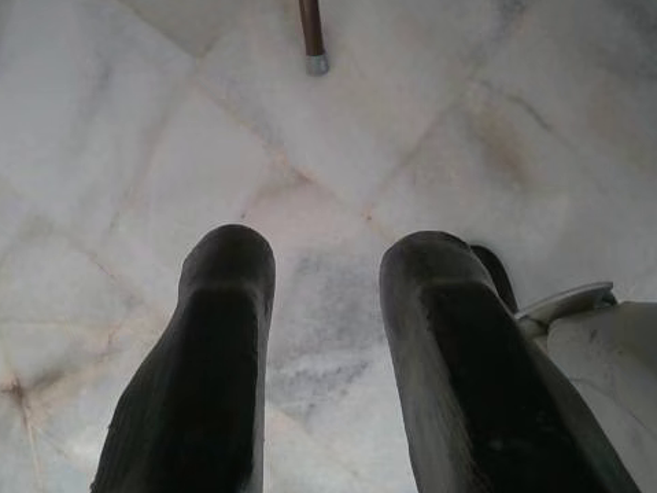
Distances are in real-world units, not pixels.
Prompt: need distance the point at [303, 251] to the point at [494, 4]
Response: 33.3 cm

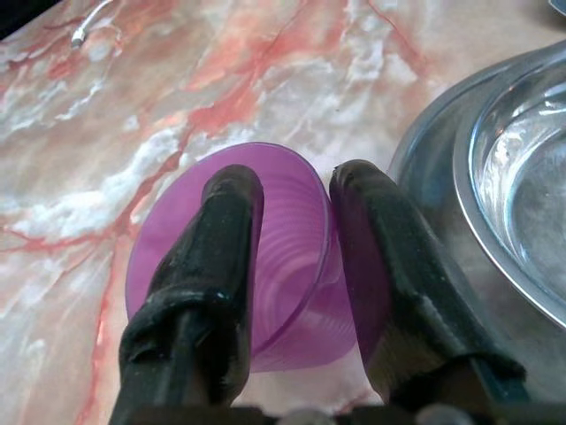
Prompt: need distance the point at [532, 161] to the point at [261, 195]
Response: 14.5 cm

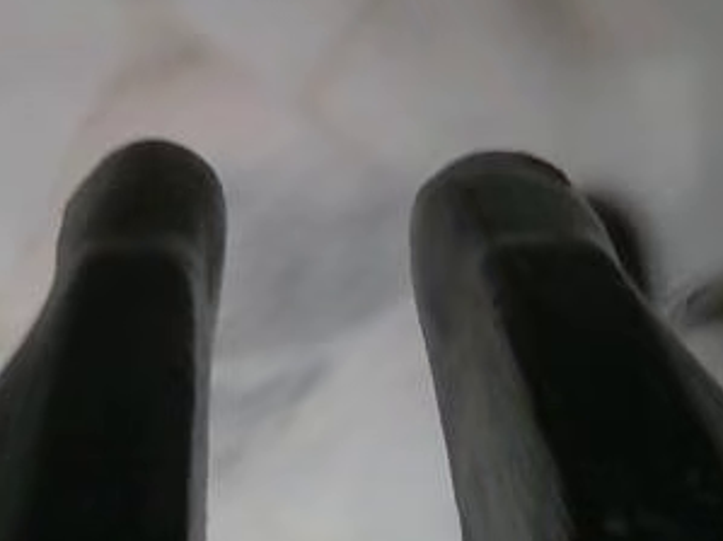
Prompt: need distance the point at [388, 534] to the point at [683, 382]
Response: 58.7 cm

